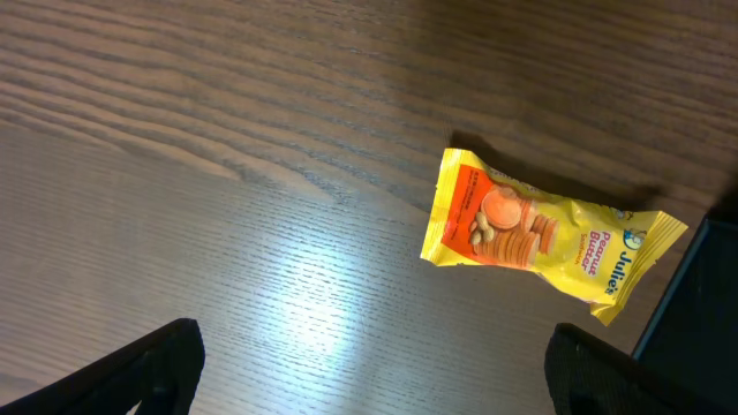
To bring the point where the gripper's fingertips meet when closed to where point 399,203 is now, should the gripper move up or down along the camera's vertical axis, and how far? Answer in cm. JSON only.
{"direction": "up", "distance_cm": 3.6}

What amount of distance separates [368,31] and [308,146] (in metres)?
0.072

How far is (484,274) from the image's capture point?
0.227 m

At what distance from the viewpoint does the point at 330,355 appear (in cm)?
25.0

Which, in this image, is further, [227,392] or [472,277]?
[227,392]

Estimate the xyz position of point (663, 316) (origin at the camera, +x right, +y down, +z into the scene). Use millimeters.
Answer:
(171, 64, 217)

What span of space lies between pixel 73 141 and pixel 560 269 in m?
0.299

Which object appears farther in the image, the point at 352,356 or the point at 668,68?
the point at 352,356

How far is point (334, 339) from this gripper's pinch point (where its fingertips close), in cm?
16.3

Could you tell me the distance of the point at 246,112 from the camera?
0.221 metres

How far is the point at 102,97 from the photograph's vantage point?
0.229m

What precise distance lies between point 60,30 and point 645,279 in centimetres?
37.8

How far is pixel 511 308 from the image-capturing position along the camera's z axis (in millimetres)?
230

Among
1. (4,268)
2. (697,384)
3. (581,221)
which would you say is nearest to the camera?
(581,221)

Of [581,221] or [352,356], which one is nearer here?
[581,221]

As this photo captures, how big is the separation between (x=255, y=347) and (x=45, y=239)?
0.532 ft

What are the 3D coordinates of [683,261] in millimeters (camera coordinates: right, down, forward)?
(179, 30, 212)

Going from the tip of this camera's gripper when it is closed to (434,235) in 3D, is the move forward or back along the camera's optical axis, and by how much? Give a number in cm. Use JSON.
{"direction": "forward", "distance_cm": 11.4}

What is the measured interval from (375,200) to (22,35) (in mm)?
236

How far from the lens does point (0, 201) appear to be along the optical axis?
251 millimetres

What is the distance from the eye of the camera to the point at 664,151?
0.202 metres

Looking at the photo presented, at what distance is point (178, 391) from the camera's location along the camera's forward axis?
85 mm

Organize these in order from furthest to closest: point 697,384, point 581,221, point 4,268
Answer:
point 4,268 → point 697,384 → point 581,221

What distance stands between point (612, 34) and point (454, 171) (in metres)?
0.108

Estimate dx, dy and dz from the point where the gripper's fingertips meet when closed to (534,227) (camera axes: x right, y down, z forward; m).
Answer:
(0.083, -0.024, 0.092)

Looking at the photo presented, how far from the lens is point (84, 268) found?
0.255 m

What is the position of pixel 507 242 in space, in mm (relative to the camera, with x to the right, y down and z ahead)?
(69, 18, 190)
